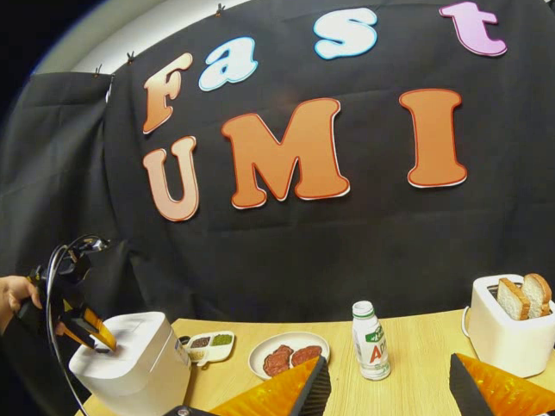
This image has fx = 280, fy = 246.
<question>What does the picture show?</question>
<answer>A light wooden table with a toaster holding bread, a white bottle, a plate of food, a small sectioned tray and a white box-like appliance, in front of a black curtain with colorful letters.</answer>
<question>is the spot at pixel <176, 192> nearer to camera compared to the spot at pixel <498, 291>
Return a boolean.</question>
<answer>False</answer>
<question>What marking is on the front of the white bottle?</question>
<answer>It has a large red letter A on it.</answer>
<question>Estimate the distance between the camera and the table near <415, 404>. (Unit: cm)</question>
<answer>30.6cm.</answer>
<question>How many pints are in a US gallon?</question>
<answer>8 pints</answer>
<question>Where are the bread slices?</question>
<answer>The bread slices are in the white toaster on the right.</answer>
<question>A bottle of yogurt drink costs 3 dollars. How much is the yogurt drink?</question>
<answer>3 dollars</answer>
